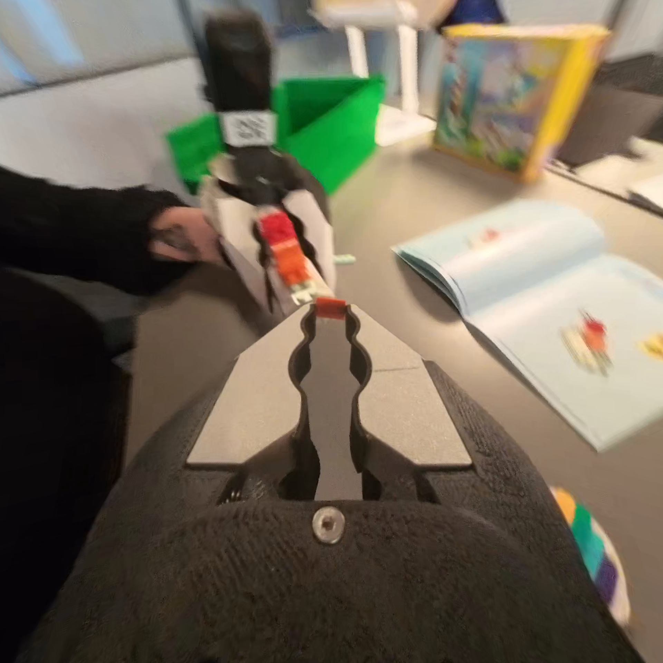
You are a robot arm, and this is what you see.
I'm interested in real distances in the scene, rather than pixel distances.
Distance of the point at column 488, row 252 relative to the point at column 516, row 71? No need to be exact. 26 centimeters
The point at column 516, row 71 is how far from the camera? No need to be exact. 34 centimeters
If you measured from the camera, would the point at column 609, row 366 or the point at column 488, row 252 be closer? the point at column 609, row 366
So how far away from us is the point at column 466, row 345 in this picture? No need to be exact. 24 centimeters
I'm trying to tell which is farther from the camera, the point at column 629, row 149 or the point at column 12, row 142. the point at column 12, row 142
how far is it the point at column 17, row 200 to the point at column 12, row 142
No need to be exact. 285 centimeters
